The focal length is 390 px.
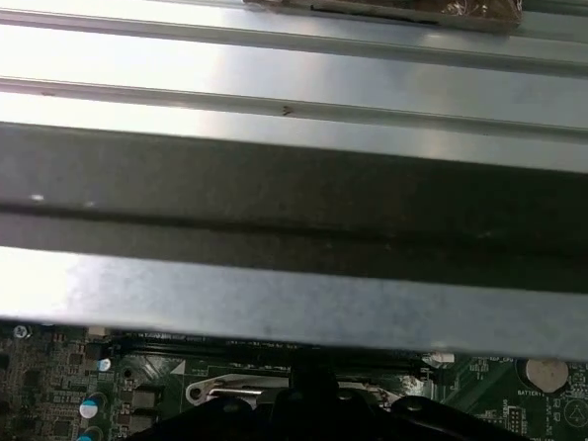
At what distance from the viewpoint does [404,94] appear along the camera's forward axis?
0.734 feet

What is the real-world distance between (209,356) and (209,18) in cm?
18.4

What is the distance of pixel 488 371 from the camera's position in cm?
18.6

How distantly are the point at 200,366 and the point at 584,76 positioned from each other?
0.270 metres

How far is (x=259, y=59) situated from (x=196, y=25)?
0.042 metres

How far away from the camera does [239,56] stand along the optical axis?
221mm

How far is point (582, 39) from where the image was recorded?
23.4cm

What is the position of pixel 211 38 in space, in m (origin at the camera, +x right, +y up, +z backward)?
(-0.048, 0.107, -0.227)

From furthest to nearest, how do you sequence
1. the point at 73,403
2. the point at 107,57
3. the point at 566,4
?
the point at 566,4 > the point at 107,57 > the point at 73,403

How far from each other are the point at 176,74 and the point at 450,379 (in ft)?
0.696

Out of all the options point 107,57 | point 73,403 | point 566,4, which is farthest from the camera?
point 566,4

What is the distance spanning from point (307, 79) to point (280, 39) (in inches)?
1.17

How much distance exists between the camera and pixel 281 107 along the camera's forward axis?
0.735ft

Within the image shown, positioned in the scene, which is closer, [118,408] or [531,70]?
[118,408]

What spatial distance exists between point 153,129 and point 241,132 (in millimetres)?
48

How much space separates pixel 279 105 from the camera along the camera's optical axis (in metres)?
0.224

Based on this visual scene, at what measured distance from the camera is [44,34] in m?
0.215

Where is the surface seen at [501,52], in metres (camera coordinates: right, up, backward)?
(0.122, 0.098, -0.229)

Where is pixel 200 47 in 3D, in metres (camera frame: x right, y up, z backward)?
(-0.053, 0.098, -0.220)

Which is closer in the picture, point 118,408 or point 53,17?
point 118,408

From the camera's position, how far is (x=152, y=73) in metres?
0.217

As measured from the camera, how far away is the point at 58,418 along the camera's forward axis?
0.569 ft

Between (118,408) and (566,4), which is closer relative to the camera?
(118,408)
